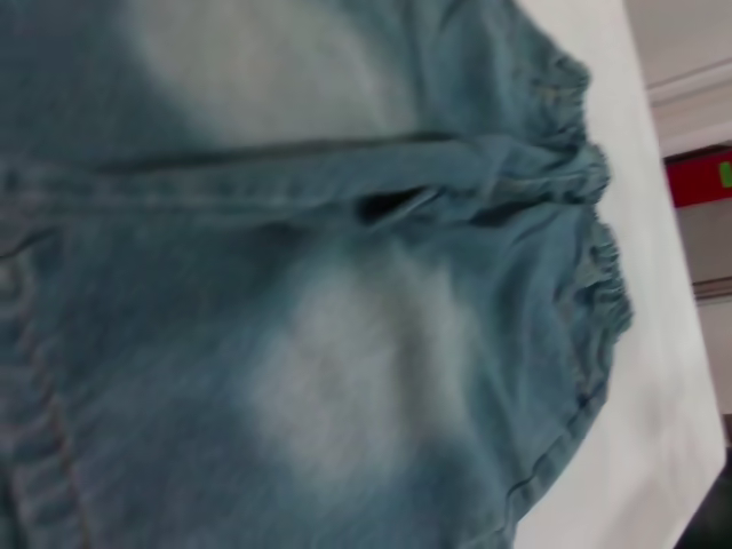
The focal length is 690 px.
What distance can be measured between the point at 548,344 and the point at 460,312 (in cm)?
10.8

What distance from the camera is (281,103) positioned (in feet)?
0.991

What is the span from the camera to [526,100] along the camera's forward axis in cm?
51.2

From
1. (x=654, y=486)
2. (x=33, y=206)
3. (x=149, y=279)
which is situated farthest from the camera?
(x=654, y=486)

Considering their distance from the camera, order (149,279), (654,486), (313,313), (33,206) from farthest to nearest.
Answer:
(654,486), (313,313), (149,279), (33,206)

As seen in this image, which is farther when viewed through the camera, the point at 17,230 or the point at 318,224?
the point at 318,224

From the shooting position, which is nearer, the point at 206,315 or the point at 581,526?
the point at 206,315

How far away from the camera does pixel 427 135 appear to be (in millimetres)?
393

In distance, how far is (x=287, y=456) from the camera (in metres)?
0.268

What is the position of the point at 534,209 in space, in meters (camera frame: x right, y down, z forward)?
(0.114, -0.044, 0.453)

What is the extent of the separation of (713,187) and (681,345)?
153.1 centimetres

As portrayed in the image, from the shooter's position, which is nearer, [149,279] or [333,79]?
[149,279]

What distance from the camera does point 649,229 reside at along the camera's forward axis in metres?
0.704

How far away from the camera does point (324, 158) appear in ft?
0.871

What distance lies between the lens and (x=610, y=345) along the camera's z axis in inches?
21.59

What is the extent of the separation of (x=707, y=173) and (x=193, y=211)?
210.6 cm

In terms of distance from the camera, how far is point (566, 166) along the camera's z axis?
1.636 feet

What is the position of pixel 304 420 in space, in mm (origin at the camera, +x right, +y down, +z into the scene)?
(-22, 57, 278)

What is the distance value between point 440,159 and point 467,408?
0.132 metres

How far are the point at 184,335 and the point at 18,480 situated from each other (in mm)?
68

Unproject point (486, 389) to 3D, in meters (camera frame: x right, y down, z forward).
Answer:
(0.071, 0.063, 0.390)

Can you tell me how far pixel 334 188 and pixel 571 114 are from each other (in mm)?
363

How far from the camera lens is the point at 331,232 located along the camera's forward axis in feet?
1.013
